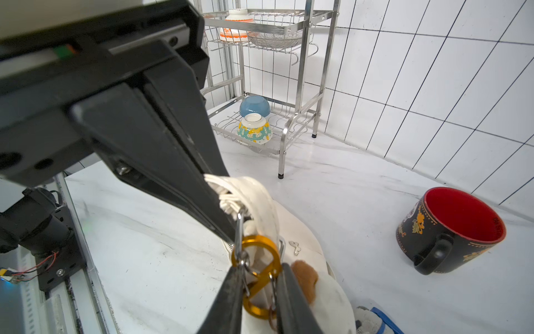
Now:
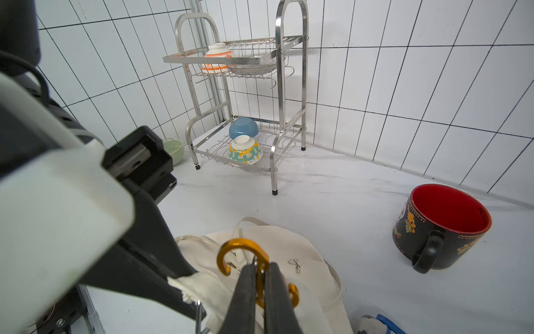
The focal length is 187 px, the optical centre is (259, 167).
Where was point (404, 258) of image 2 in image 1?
[406, 258]
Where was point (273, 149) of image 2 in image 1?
[285, 131]
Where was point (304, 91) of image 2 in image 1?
[324, 75]
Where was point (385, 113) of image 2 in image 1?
[406, 109]
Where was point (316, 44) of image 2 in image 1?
[345, 23]
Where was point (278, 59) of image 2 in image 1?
[304, 33]
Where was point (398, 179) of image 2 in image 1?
[409, 180]
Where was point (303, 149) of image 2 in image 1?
[314, 136]
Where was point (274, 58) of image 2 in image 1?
[299, 31]
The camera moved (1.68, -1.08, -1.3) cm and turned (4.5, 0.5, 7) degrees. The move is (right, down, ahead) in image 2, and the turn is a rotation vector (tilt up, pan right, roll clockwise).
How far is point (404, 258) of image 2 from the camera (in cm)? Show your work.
Same point in image 1: (406, 258)
Lens distortion: small, but non-square pixels can throw off triangulation
Estimated depth ≈ 36.9 cm
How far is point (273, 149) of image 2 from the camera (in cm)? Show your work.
Same point in image 1: (285, 131)
Lens distortion: small
Without the rotation = (285, 131) rotated by (-4.5, -0.5, -7) degrees = (279, 143)
Disparity in x = 279 − 273 = 6 px, too small to triangulate
Estimated depth ≈ 46.8 cm
